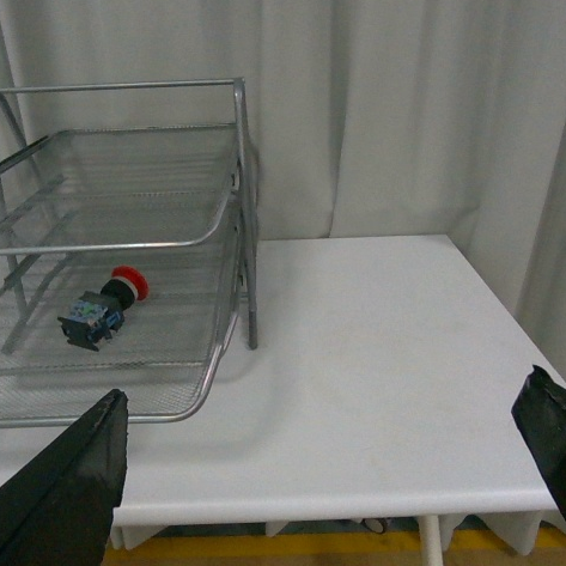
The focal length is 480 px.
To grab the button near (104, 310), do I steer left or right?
Left

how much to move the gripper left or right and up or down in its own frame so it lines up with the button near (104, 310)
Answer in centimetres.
Left 18.0 cm and down 20.8 cm

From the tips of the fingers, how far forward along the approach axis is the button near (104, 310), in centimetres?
34.9 cm

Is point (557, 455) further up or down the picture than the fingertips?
Down

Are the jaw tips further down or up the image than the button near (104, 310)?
Down

